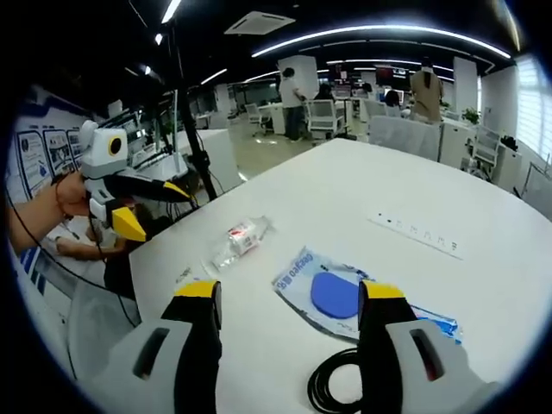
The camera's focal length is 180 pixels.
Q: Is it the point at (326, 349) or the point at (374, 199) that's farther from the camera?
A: point at (374, 199)
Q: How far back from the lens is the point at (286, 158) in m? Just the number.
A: 2.94
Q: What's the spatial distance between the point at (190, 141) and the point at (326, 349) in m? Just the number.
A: 0.71
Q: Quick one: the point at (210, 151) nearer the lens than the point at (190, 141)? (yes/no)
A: No
